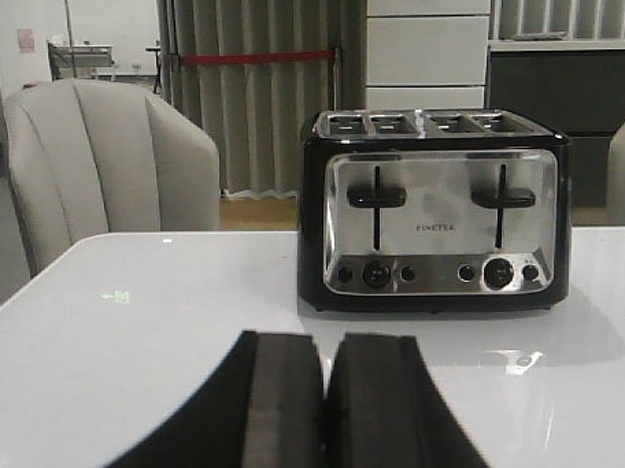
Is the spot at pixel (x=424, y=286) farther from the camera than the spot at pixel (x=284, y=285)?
no
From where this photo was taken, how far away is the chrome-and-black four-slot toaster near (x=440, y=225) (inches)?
24.8 in
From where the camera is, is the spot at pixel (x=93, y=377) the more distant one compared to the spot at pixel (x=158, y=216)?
no
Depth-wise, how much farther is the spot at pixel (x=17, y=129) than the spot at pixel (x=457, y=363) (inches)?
34.8 in
